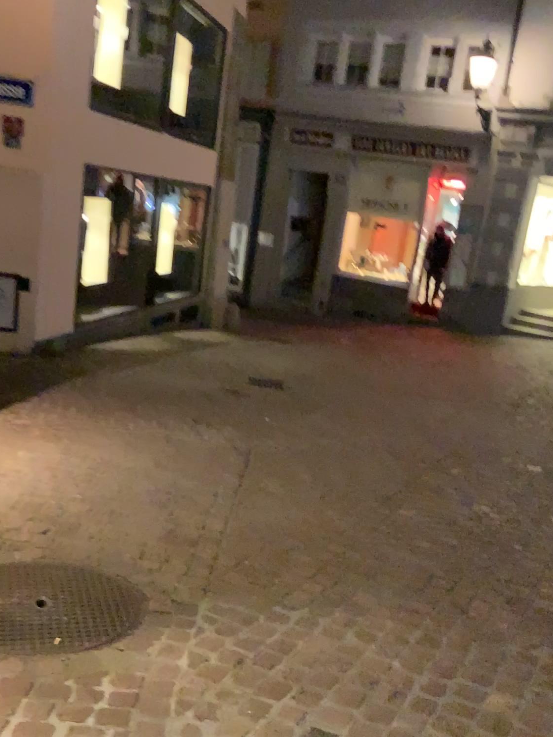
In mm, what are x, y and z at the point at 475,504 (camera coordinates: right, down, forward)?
(1060, 722, 4110)

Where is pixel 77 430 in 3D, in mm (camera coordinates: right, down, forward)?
(-1260, 396, 4962)

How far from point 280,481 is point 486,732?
2.39 meters

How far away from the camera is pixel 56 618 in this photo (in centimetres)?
261

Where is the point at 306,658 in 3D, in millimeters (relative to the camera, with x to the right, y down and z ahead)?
(96, 928, 2459)

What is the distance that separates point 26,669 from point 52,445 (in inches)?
94.8

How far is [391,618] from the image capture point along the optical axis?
277cm

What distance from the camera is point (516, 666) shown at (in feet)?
8.01

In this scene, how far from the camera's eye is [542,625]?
8.97 ft

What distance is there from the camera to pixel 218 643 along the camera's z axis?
8.31 ft

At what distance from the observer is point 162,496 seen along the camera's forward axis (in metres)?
3.94

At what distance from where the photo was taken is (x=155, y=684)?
2264 millimetres

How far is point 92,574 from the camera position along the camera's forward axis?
2989 millimetres

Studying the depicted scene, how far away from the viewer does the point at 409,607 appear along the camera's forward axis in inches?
113
